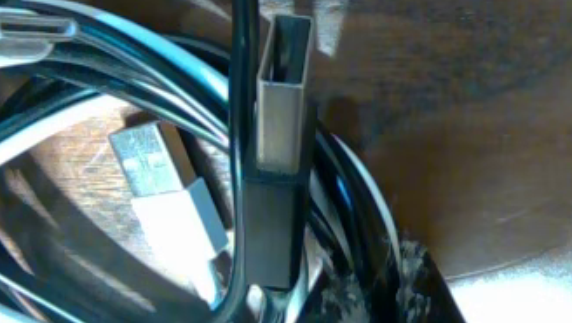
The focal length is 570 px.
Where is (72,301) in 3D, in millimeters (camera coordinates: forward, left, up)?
(116, 40, -26)

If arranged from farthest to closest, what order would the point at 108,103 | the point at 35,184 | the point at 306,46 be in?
the point at 35,184, the point at 108,103, the point at 306,46

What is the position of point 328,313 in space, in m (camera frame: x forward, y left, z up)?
(0.076, -0.006, -0.020)

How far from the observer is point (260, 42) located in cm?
8.8

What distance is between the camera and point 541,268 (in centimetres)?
8.9

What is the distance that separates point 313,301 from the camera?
0.08 metres

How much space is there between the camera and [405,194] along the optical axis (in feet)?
0.30

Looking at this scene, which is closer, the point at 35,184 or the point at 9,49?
the point at 9,49

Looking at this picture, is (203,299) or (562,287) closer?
(562,287)

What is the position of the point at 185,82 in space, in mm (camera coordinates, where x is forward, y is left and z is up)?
(88, 15, 12)

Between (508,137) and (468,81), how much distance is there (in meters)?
0.01

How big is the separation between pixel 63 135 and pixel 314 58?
0.05 metres

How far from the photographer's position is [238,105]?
80 millimetres

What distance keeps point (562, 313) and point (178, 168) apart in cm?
6.9

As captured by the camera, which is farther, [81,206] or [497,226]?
[81,206]

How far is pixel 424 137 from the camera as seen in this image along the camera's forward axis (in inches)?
3.40

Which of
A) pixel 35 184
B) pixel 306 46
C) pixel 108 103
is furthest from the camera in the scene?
pixel 35 184

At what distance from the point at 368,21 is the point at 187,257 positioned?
2.12 inches

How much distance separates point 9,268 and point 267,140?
0.06 meters

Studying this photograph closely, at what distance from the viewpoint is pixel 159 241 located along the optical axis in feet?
0.35

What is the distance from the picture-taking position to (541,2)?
0.07 meters

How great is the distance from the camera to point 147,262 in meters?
0.12
